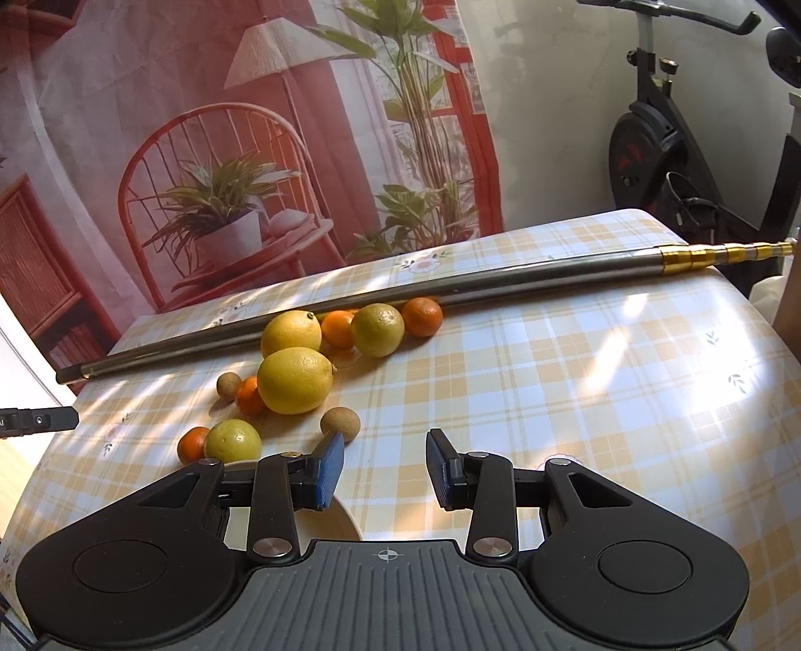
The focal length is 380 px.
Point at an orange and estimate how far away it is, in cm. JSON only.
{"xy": [421, 315], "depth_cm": 32.4}
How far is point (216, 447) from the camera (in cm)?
25.5
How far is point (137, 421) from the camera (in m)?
0.372
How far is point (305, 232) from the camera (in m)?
0.769
